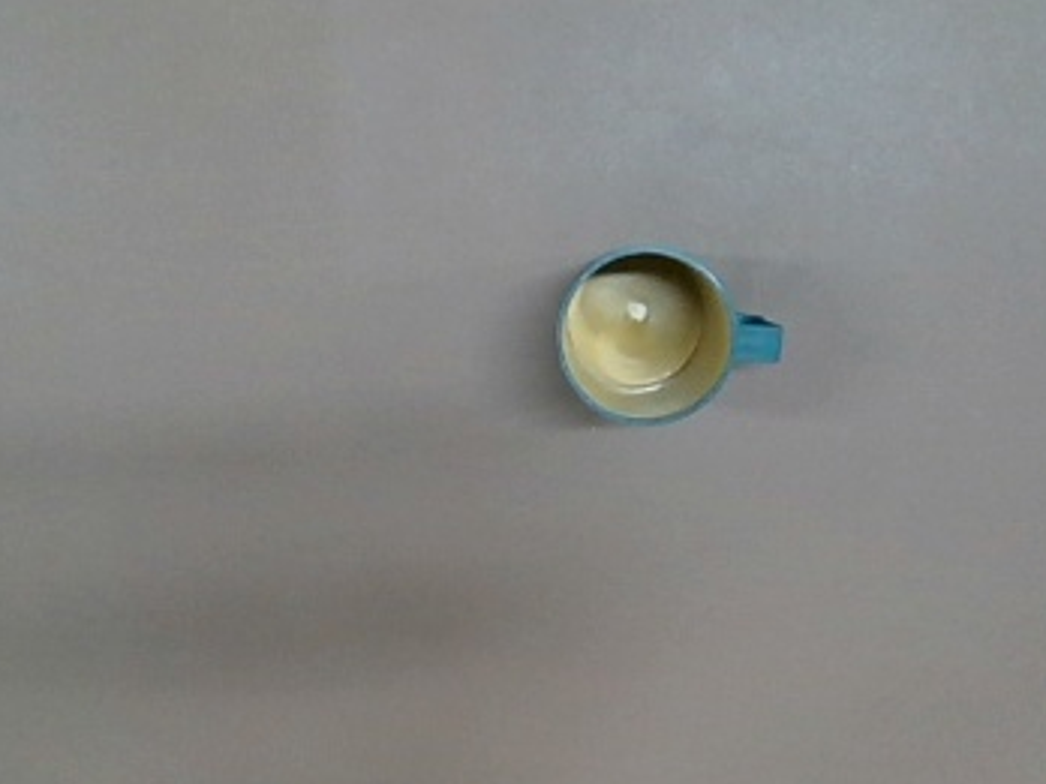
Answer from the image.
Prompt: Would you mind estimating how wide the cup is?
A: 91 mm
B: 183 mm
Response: A

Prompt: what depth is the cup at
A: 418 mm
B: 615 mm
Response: B

